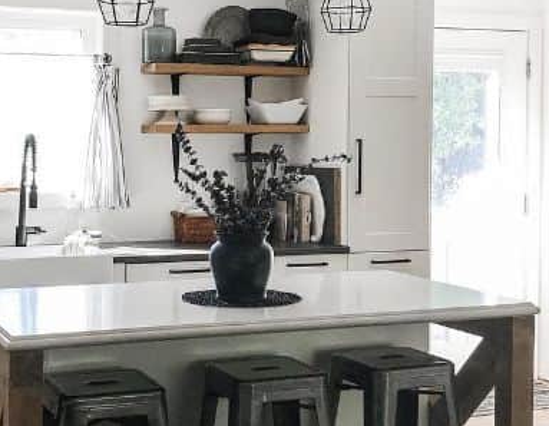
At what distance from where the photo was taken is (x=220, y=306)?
11.0 feet

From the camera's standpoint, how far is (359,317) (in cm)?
321

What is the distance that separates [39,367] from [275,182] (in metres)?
0.95

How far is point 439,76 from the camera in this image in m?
6.36

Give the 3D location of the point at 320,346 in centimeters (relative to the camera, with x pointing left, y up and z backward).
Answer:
(-14, -42, -351)

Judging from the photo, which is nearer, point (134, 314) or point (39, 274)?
point (134, 314)

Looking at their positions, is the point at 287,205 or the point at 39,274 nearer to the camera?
the point at 39,274

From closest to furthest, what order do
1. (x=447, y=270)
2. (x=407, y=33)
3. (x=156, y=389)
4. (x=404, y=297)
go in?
(x=156, y=389), (x=404, y=297), (x=407, y=33), (x=447, y=270)

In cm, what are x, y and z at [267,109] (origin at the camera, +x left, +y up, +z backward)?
(4, 52, -562)

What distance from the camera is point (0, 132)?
17.6 feet

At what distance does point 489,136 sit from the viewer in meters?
6.54

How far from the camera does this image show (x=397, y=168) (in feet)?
18.1

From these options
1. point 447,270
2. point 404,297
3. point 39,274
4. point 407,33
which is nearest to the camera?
point 404,297

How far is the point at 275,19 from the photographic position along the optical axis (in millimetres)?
5587

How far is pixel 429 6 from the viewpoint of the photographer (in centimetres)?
553

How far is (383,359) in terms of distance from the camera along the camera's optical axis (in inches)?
128

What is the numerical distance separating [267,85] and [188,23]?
0.53 m

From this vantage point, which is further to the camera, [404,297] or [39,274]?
[39,274]

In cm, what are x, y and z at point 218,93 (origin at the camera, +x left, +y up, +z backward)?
(29, 62, -578)

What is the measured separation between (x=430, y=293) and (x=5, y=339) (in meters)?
1.44

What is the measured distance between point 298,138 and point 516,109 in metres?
1.45

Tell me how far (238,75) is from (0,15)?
1189mm

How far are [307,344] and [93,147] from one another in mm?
2269
